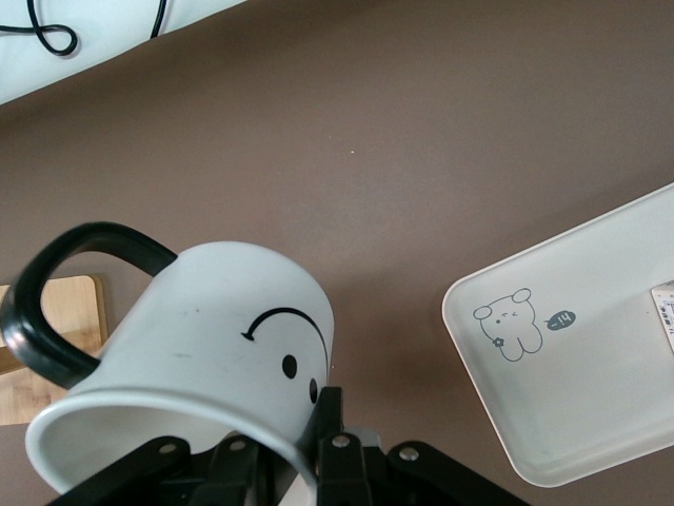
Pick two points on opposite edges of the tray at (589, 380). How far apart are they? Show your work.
Actual size ≈ 22.1 cm
Edge pixels: (551, 237), (649, 453)
Apparent size = sqrt((649 - 551)^2 + (453 - 237)^2) = 237 px
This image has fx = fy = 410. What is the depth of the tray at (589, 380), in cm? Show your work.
Distance from the camera = focal length * actual size / apparent size = 410 * 22.1 / 237 = 38.2 cm
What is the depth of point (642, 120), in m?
0.385
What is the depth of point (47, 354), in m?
0.114
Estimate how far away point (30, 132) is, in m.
0.474
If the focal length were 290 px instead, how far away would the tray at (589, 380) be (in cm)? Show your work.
Distance from the camera = focal length * actual size / apparent size = 290 * 22.1 / 237 = 27.0 cm
